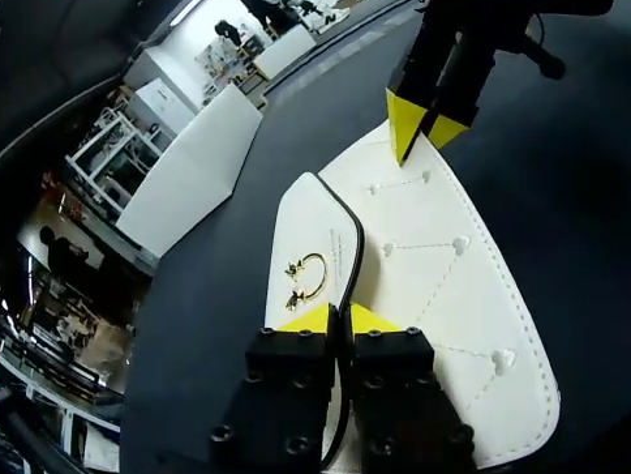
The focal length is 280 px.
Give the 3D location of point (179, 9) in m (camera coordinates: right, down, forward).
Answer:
(-2.635, -3.983, 3.274)

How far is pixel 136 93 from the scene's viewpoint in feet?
10.860

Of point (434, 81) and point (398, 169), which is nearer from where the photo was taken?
point (434, 81)

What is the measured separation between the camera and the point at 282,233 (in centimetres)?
19.3

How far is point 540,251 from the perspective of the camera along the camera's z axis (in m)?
0.118

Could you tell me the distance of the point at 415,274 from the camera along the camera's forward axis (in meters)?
0.113

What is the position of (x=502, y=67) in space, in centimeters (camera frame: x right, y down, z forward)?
(21.0, -18.8, 21.4)

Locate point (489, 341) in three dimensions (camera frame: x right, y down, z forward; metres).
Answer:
(0.053, 0.034, 0.069)

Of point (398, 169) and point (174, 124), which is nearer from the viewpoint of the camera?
point (398, 169)

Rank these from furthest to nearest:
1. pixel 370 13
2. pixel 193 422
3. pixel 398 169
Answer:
1. pixel 370 13
2. pixel 193 422
3. pixel 398 169

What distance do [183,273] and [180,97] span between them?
519.3 cm

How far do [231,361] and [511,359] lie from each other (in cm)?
23.8

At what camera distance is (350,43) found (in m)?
0.743

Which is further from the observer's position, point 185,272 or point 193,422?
point 185,272

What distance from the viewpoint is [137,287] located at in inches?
120.86

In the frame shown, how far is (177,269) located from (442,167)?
49.5 cm

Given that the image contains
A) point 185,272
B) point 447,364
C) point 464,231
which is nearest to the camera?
point 447,364

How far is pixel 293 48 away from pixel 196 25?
177.69 inches

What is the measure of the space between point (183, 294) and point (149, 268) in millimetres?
3155

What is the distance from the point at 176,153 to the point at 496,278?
49.2 cm

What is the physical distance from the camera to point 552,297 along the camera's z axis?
101mm

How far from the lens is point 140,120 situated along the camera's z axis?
3472 millimetres

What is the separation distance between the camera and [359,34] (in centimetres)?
78.0
